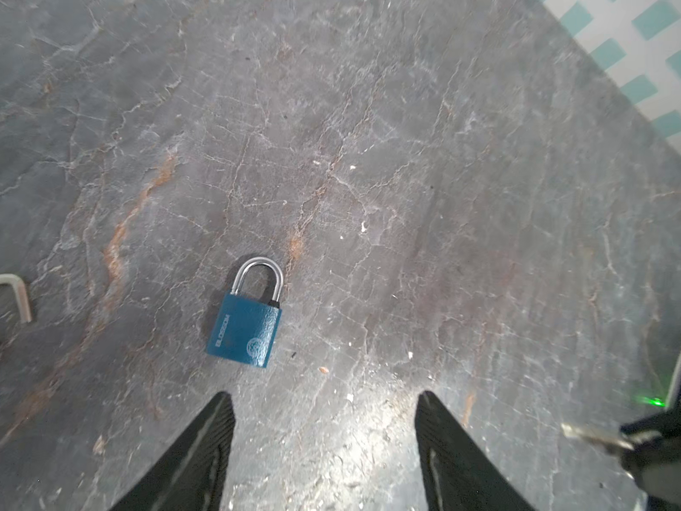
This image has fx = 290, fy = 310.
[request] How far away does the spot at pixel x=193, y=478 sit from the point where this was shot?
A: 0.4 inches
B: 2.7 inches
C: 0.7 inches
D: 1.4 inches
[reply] B
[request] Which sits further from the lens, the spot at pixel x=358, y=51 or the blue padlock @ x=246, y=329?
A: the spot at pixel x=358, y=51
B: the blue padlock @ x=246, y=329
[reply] A
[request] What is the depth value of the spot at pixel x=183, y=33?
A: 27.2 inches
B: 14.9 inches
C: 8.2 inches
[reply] C
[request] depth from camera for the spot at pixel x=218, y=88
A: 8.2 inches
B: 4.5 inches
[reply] A
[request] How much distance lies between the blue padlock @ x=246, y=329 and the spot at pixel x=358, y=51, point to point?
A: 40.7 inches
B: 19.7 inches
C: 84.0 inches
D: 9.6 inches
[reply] D
